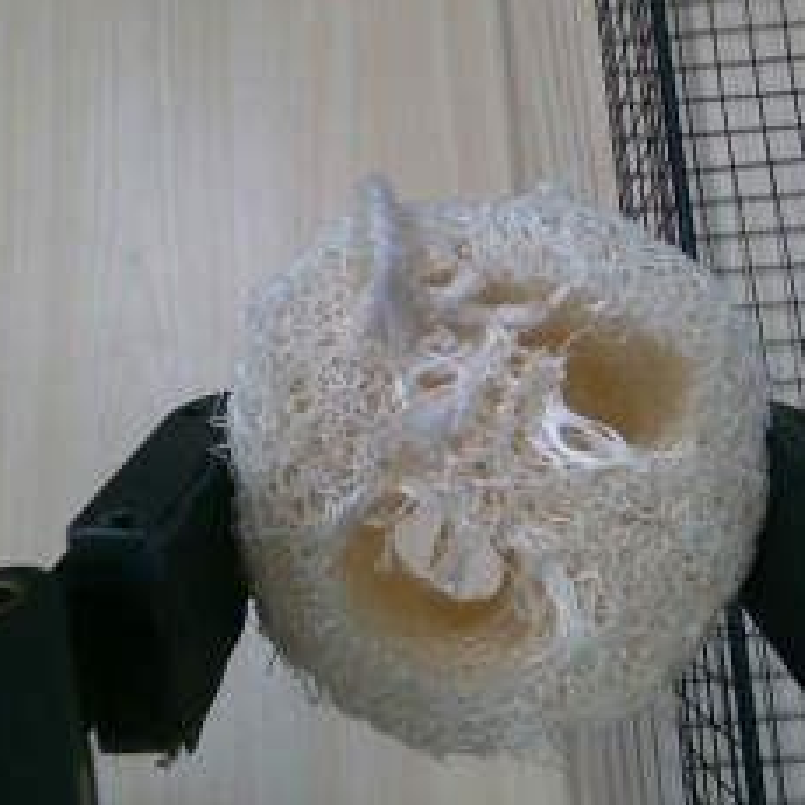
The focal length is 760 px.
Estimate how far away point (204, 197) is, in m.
0.278
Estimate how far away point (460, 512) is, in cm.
7.7
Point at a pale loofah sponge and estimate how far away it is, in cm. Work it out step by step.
Pixel: (495, 414)
Endpoints: (497, 204), (497, 750)
Size in pixels = 750 − 204 = 546 px
True size ≈ 5.7 cm
Distance = focal length × true size / size in pixels = 760 × 5.7 / 546 = 7.9 cm
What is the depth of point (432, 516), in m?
0.080
